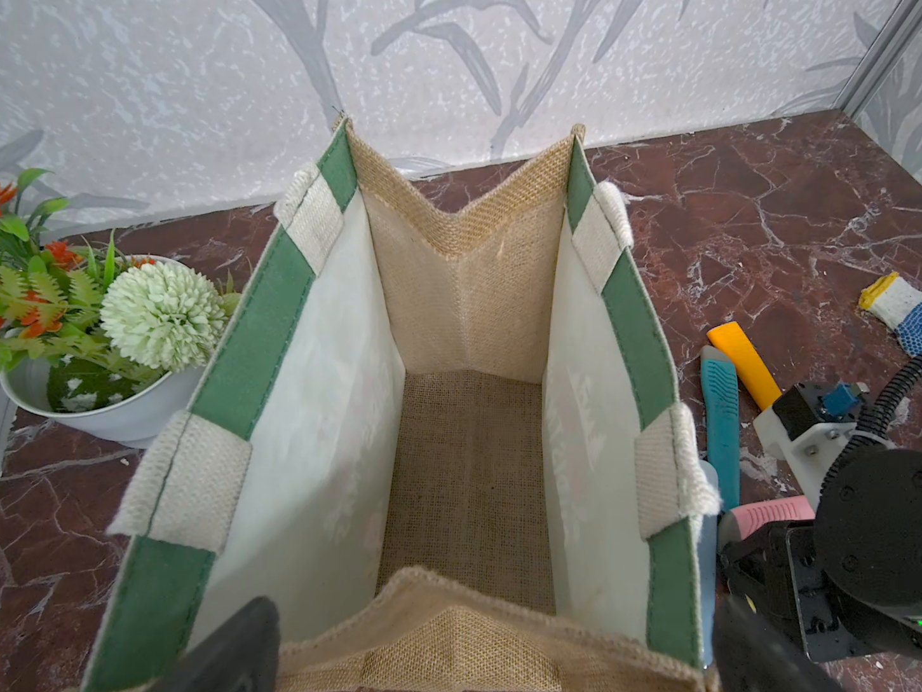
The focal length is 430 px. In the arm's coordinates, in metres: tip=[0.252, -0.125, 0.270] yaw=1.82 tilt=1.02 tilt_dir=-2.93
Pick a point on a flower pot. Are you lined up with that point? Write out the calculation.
Flower pot: at (110, 417)
Where the gripper would land if it went straight down: (495, 628)
Error right in the image ≈ -0.243 m
Error up in the image ≈ 0.120 m
Image right, in the arm's axes = (cos(yaw), sin(yaw)) = (cos(1.82), sin(1.82)) = (-0.247, 0.969)
Image up, in the arm's axes = (-sin(yaw), cos(yaw)) = (-0.969, -0.247)
Move = error right * image right + error up * image up = -0.243 * (-0.247, 0.969) + 0.120 * (-0.969, -0.247) = (-0.056, -0.265) m
Goal = tip + move = (0.252, -0.125) + (-0.056, -0.265) = (0.196, -0.390) m
Distance to move = sqrt((-0.056)^2 + (-0.265)^2) = 0.271 m
Lined up (within 0.02 m)? 0.271 >= 0.02, so no
